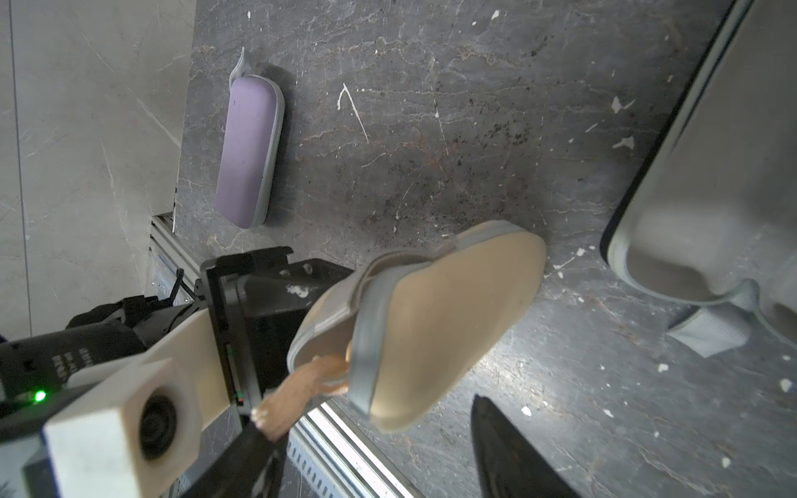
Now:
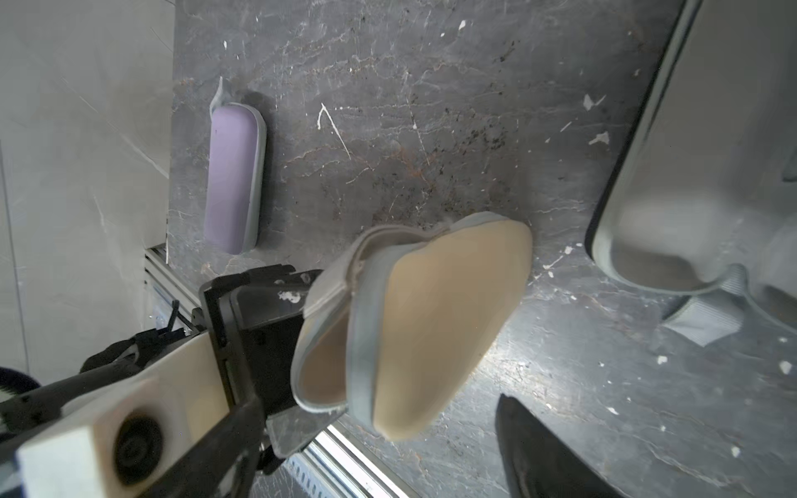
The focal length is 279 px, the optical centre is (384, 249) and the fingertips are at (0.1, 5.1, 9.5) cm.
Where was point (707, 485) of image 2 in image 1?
[693, 492]
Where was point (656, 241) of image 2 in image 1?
[672, 250]
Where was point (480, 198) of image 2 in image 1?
[497, 193]
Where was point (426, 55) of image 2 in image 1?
[455, 43]
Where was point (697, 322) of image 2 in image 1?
[703, 333]
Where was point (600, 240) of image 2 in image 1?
[617, 244]
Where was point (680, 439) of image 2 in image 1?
[672, 446]
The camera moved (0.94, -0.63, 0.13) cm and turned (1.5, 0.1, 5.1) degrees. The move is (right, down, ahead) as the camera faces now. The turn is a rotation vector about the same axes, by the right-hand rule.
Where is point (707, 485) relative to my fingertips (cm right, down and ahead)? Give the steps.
Match in image 1: (693, 492)
Lens distortion: small, but non-square pixels can throw off triangulation
Estimated depth ≈ 18.3 cm
Right of the camera ≈ 21.2 cm
Down from the camera ≈ 14.4 cm
Offset = (right, down, depth) − fingertips = (21.2, 14.4, 18.3) − (0.1, 5.1, 9.5) = (21.1, 9.3, 8.8) cm
Between the fingers? no
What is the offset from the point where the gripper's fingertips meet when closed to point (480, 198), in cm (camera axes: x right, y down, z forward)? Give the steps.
Match in image 1: (497, 193)
Lens distortion: small
With the camera's turn undone = (497, 193) rotated by (-1.5, -0.1, -5.1) degrees = (491, 191)
Parallax in x = 491 − 480 = 11 px
Pixels from centre = 491 − 384 = 107 px
Depth = (focal length × move right − pixels from centre × move ahead) ÷ parallax = (279 × 0.94 − 107 × 0.13) ÷ 11 = (262.26 − 13.91) ÷ 11 = 248.35 ÷ 11 = 22.6 cm
Right of the camera ≈ 7.8 cm
Down from the camera ≈ -3.8 cm
Offset = (right, down, depth) − fingertips = (7.8, -3.8, 22.6) − (0.1, 5.1, 9.5) = (7.7, -8.9, 13.1) cm
Between the fingers? no
